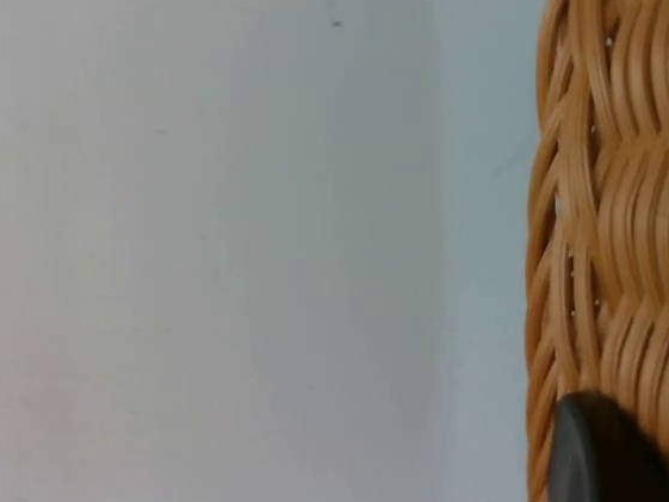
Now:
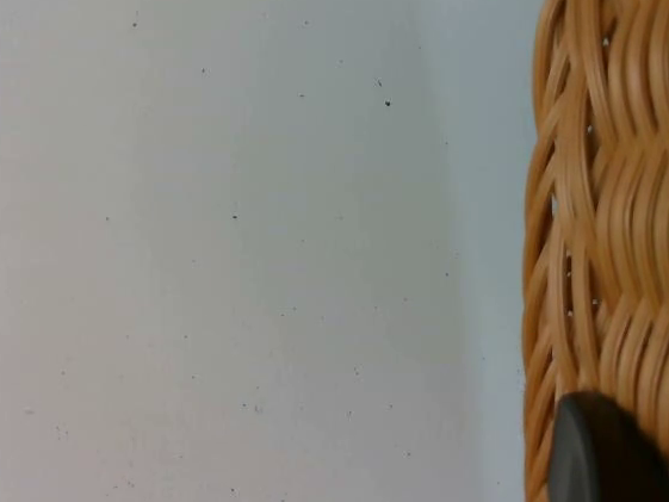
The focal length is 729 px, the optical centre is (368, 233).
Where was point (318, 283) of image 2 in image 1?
[256, 207]
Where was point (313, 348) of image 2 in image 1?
[247, 274]
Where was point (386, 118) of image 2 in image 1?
[337, 41]
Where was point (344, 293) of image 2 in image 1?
[282, 220]
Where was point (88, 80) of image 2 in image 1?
out of view
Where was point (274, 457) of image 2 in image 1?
[202, 380]
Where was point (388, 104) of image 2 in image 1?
[340, 26]
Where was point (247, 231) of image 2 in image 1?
[182, 149]
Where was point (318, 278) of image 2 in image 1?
[257, 202]
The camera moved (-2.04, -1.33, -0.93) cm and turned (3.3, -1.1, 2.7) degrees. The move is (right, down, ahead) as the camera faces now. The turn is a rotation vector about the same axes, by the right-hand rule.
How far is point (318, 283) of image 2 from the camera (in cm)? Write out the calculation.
In image 1: (256, 207)
Lens distortion: small
With the camera's turn undone = (256, 207) rotated by (-3.3, 1.1, -2.7) degrees = (270, 254)
Shift in x = 270 - 318 = -48 px
Pixels from centre = 270 - 368 = -98 px
Depth = (focal length * move right - pixels from centre * move ahead) / shift = (729 * (-2.04) - (-98) * (-0.93)) / (-48) = (-1487.16 - 91.14) / (-48) = -1578.3 / (-48) = 32.9 cm
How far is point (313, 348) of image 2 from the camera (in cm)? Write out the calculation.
In image 1: (247, 274)
Lens distortion: small
With the camera's turn undone = (247, 274) rotated by (-3.3, 1.1, -2.7) degrees = (264, 321)
Shift in x = 264 - 313 = -49 px
Pixels from centre = 264 - 368 = -104 px
Depth = (focal length * move right - pixels from centre * move ahead) / shift = (729 * (-2.04) - (-104) * (-0.93)) / (-49) = (-1487.16 - 96.72) / (-49) = -1583.88 / (-49) = 32.3 cm
